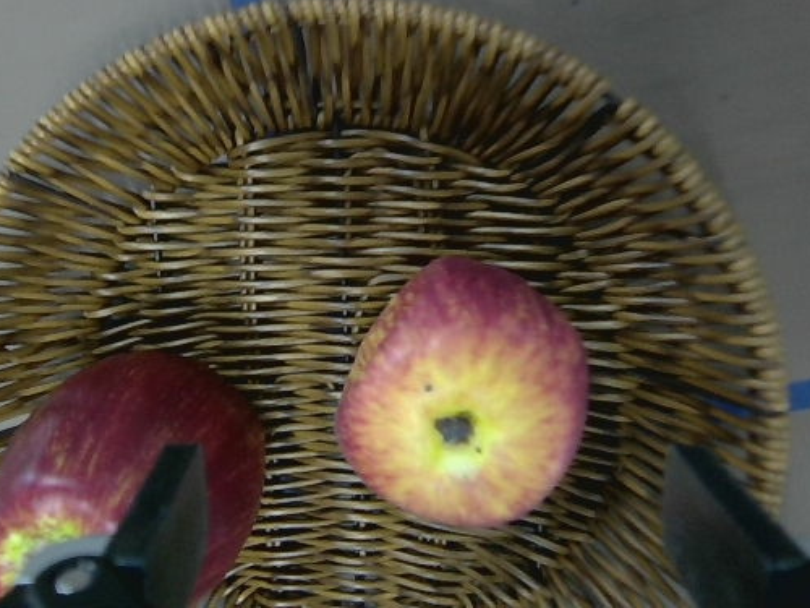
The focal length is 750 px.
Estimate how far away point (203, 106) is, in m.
0.222
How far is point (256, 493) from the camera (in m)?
0.220
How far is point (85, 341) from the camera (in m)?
0.247
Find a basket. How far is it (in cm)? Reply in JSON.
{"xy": [227, 201], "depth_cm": 24.1}
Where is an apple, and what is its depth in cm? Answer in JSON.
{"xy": [465, 398], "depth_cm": 18.2}
